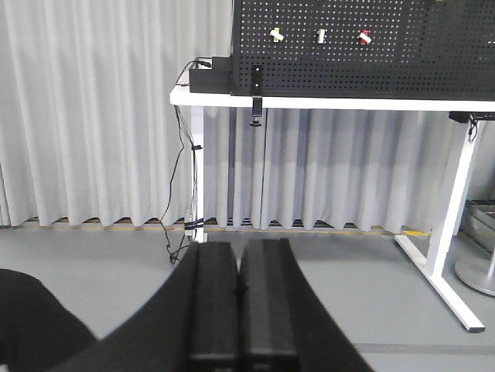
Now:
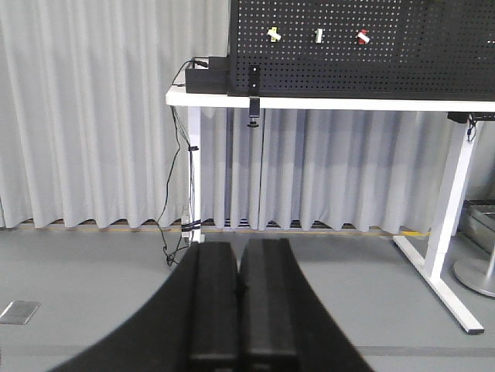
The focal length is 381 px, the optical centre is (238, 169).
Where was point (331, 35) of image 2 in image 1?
[333, 35]
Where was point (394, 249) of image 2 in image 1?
[395, 249]
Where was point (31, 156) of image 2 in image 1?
[36, 155]
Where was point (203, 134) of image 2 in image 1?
[206, 133]
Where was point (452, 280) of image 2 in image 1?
[453, 279]
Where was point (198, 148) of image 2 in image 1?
[201, 147]
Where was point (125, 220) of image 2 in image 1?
[129, 218]
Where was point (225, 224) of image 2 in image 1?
[228, 223]
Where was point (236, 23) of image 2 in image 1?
[239, 24]
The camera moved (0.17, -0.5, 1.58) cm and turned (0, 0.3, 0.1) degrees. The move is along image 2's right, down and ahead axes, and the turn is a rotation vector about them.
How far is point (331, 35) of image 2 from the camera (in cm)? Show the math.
Match in image 1: (333, 35)
Lens distortion: small
Corrected for the turn = (333, 35) rotated by (0, -0.3, -0.1) degrees = (331, 35)
Shift in x = 331 − 331 = 0 px, too small to triangulate
Estimated depth ≈ 108.4 cm
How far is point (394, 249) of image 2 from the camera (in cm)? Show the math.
Match in image 1: (395, 249)
Lens distortion: small
Corrected for the turn = (395, 249) rotated by (0, -0.3, -0.1) degrees = (393, 249)
Shift in x = 393 − 394 = -1 px, too small to triangulate
Estimated depth ≈ 197.3 cm
